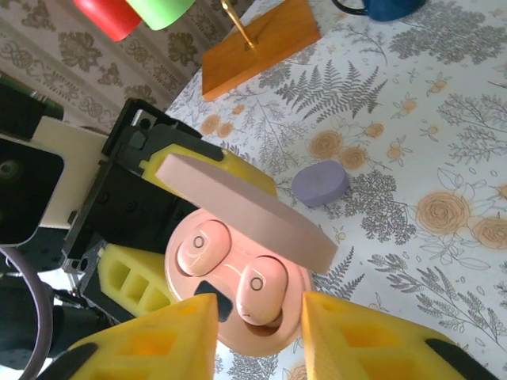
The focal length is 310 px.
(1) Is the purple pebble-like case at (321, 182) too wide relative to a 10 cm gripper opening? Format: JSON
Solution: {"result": false}
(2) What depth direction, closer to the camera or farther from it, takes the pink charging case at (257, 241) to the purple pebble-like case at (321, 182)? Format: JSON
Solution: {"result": "farther"}
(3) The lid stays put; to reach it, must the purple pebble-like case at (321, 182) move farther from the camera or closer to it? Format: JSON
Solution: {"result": "closer"}
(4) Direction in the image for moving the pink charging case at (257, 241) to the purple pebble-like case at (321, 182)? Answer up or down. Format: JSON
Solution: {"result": "up"}
